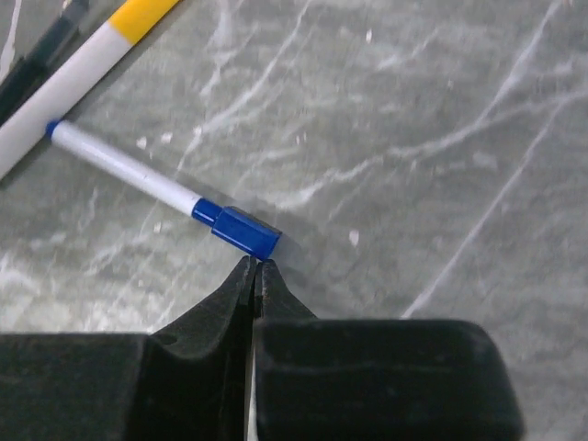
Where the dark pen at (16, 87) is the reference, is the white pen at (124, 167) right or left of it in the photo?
right
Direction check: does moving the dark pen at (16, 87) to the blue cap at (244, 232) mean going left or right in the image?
right
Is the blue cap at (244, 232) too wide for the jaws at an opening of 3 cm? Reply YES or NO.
NO
